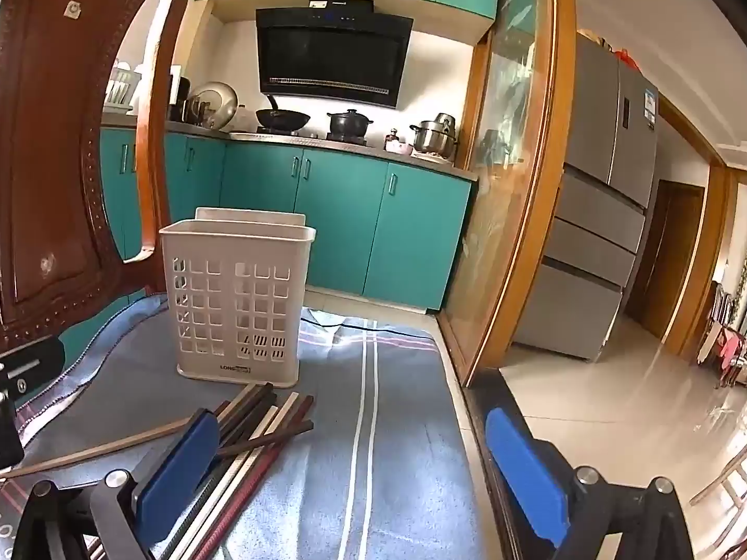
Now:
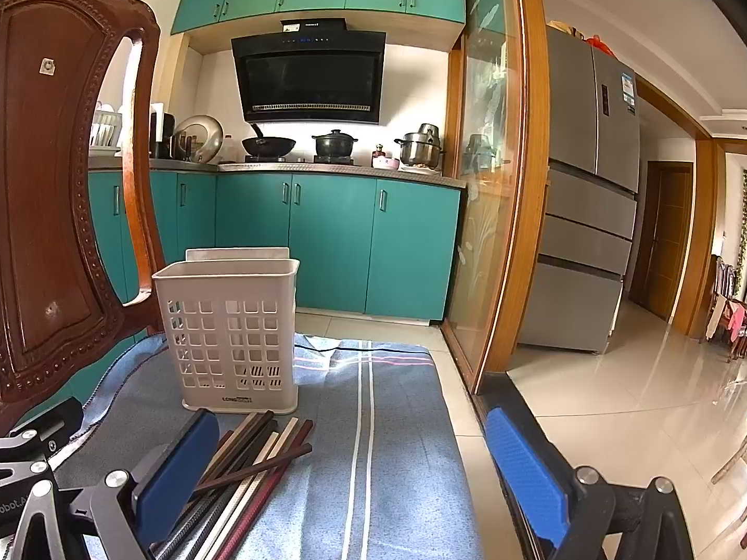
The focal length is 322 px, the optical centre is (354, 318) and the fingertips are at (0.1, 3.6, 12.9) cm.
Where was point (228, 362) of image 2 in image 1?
[230, 327]
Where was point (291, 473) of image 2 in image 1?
[289, 451]
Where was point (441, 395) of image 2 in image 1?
[445, 383]
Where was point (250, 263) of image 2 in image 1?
[264, 227]
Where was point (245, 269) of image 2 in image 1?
[259, 232]
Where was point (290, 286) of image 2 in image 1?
[305, 253]
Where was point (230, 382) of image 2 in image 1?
[230, 349]
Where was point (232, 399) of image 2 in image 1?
[231, 367]
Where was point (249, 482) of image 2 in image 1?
[245, 457]
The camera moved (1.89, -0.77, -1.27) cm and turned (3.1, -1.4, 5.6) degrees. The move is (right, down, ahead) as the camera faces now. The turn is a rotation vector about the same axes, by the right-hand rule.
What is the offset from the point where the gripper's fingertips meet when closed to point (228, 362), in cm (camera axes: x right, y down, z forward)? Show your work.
Match in image 1: (230, 327)
Lens distortion: too large to triangulate
Depth by eye ≈ 30.7 cm
Right of the camera ≈ -12.8 cm
Down from the camera ≈ 4.4 cm
From the fingertips = (right, down, depth) - fingertips = (-12.8, 4.4, 30.7) - (0.1, 3.6, 12.9) = (-12.9, 0.8, 17.8) cm
Between the fingers? no
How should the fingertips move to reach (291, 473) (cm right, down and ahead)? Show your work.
Match in image 1: (289, 451)
Lens distortion: too large to triangulate
Depth by eye ≈ 25.6 cm
Right of the camera ≈ -5.5 cm
Down from the camera ≈ 13.6 cm
From the fingertips = (right, down, depth) - fingertips = (-5.5, 13.6, 25.6) - (0.1, 3.6, 12.9) = (-5.6, 10.0, 12.7) cm
Between the fingers? no
